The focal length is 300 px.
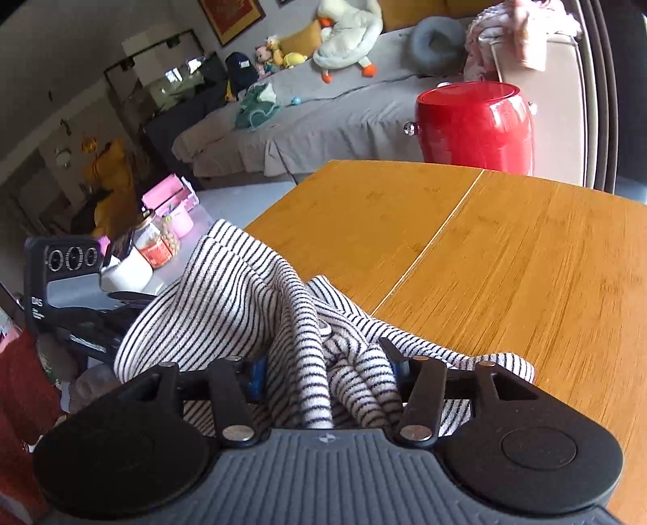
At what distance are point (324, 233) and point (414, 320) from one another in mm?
164

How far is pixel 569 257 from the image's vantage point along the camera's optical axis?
0.18 meters

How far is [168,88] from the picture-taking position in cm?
218.6

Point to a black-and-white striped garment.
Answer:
(242, 299)

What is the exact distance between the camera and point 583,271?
0.17m

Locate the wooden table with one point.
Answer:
[505, 263]

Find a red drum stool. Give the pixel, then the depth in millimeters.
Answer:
(475, 125), 449 millimeters

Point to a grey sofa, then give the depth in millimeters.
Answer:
[323,120], 1149 millimeters

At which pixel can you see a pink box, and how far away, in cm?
(163, 192), 107.3 cm

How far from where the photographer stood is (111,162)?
1966mm

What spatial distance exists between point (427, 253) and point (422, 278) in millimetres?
29

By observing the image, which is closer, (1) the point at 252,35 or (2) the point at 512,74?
(2) the point at 512,74

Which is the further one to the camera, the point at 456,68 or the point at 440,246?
the point at 456,68

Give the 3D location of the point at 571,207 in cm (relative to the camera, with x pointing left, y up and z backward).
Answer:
(-23.3, 6.3, -21.2)

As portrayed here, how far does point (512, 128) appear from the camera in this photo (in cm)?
42.9

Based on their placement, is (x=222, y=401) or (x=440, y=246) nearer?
(x=222, y=401)

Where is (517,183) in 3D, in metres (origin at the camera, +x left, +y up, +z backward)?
(-0.204, 0.096, -0.266)

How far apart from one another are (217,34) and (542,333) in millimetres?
3109

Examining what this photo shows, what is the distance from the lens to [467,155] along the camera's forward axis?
0.50 meters

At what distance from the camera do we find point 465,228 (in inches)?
9.96

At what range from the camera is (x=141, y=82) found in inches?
79.08

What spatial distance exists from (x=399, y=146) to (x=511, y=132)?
0.54 m
